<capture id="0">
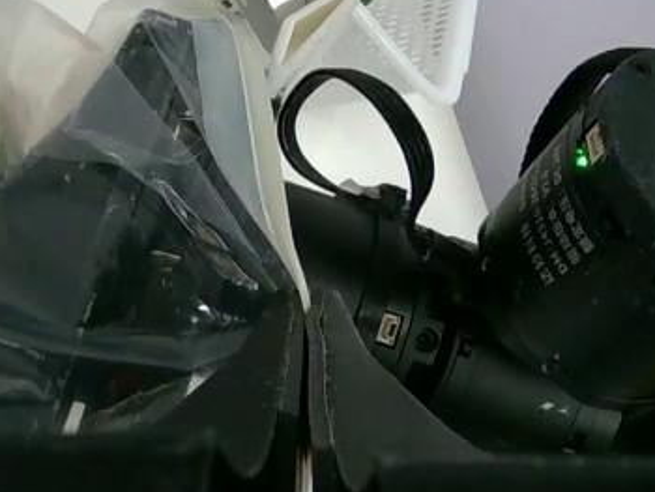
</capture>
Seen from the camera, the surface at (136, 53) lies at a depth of 150 millimeters.
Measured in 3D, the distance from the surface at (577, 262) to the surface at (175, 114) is 85 millimeters.
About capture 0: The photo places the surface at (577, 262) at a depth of 144 millimeters.
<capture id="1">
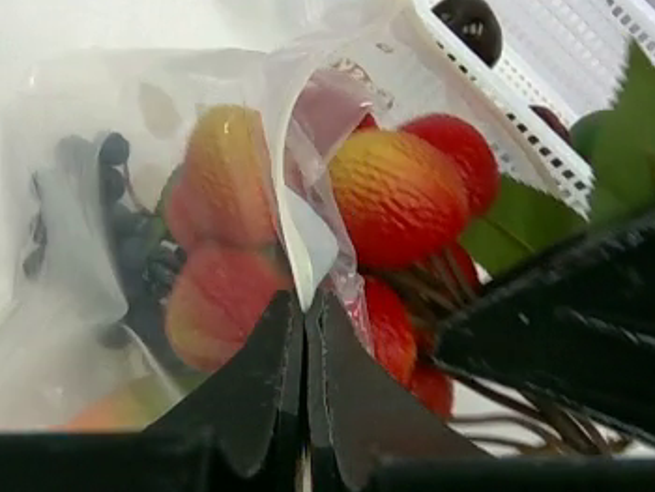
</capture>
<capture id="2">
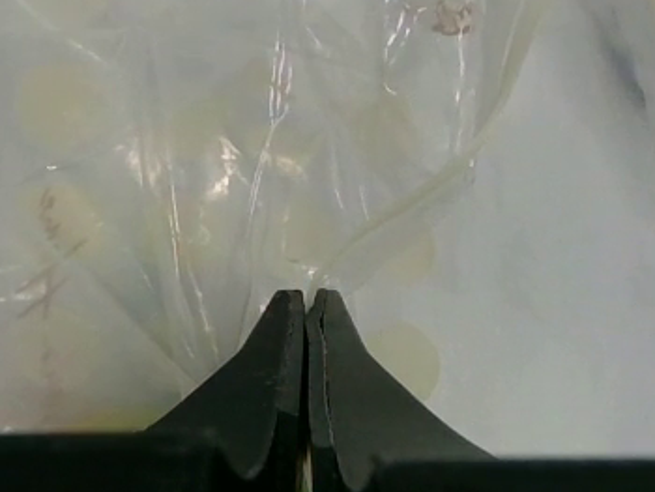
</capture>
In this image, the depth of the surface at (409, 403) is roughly 90 millimeters.
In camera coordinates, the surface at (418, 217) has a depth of 330 millimeters.
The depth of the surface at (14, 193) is 234 millimeters.
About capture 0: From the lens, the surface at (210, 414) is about 86 millimeters away.
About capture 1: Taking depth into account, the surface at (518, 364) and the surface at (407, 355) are 29 millimeters apart.
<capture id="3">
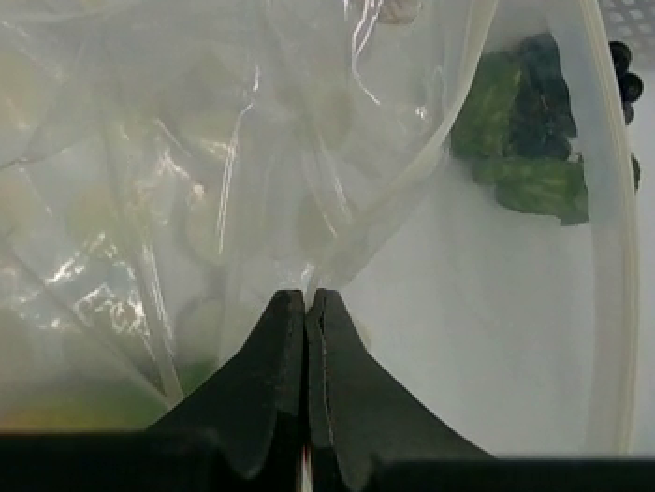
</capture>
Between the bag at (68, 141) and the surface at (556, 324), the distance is 278 millimeters.
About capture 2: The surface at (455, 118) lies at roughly 355 millimeters from the camera.
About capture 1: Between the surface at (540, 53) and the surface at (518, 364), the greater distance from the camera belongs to the surface at (540, 53).
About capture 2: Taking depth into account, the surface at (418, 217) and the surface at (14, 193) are 172 millimeters apart.
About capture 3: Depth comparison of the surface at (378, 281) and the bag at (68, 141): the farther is the surface at (378, 281).
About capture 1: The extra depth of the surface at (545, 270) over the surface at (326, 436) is 101 millimeters.
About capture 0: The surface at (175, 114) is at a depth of 148 millimeters.
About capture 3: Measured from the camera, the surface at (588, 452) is 35 millimeters away.
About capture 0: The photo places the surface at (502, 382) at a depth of 179 millimeters.
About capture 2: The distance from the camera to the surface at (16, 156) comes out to 235 millimeters.
